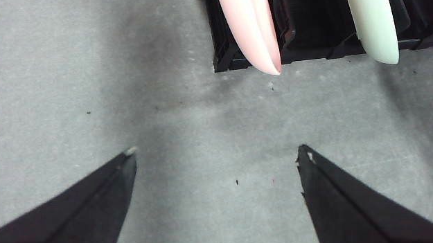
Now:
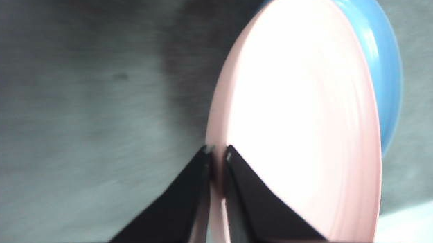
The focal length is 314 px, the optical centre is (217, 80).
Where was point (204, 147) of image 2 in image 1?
on the gripper
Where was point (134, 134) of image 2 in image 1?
[250, 221]
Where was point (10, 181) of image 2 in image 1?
out of view
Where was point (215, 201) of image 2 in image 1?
moved
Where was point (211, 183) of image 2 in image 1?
on the gripper
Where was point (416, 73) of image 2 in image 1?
out of view
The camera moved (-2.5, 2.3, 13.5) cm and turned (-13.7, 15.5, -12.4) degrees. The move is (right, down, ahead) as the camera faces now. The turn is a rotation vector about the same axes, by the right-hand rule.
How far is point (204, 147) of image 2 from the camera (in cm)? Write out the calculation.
In image 1: it moves with the camera, so can't triangulate
Depth ≈ 12.1 cm
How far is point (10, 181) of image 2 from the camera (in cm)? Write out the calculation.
In image 1: out of view, so can't triangulate
Depth ≈ 18.9 cm
